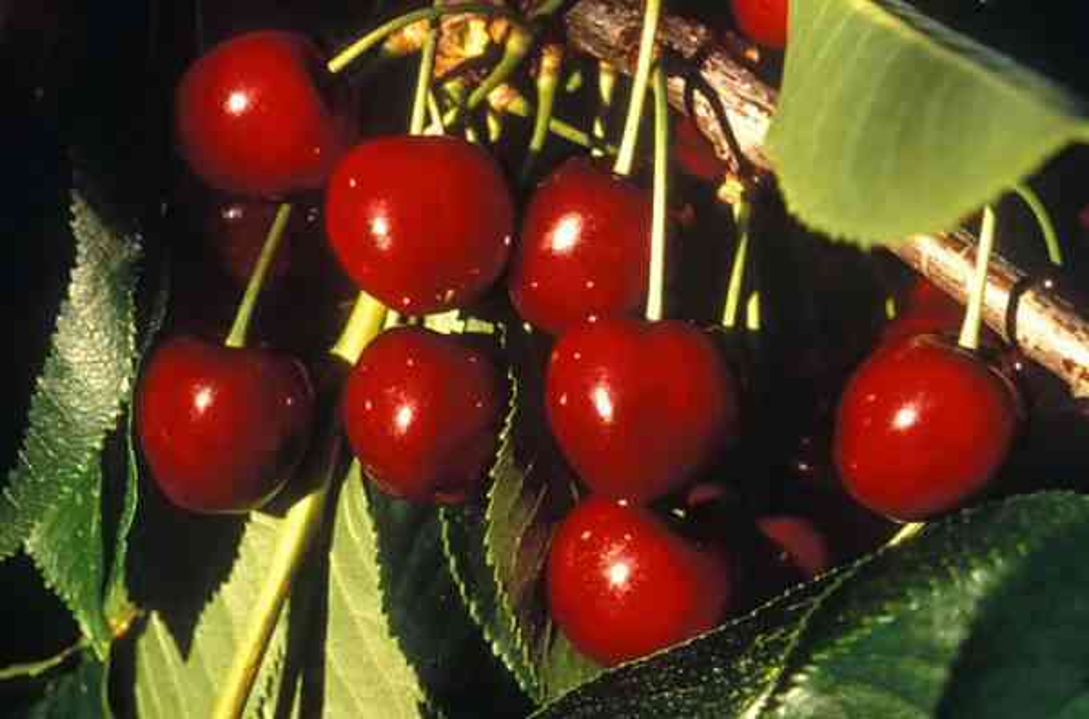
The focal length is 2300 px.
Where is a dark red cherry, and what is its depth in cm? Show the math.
Location: (639, 403)
Opposite edges: (547, 385), (737, 423)
Apparent span = √((737 - 547)² + (423 - 385)²) = 194 px
Physical span ≈ 2.2 cm
Depth = focal length · physical span / apparent span = 2300 · 2.2 / 194 = 26.1 cm
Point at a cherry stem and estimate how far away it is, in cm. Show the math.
Location: (659, 196)
Opposite edges: (656, 320), (661, 66)
Apparent span = √((661 - 656)² + (320 - 66)²) = 254 px
Physical span ≈ 3.0 cm
Depth = focal length · physical span / apparent span = 2300 · 3.0 / 254 = 27.2 cm
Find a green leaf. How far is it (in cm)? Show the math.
Location: (77, 423)
Opposite edges: (98, 216), (98, 656)
Apparent span = 656 - 216 = 440 px
Physical span ≈ 5.6 cm
Depth = focal length · physical span / apparent span = 2300 · 5.6 / 440 = 29.3 cm
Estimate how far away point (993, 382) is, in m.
0.267
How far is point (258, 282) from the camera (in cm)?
28.8
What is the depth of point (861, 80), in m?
0.230
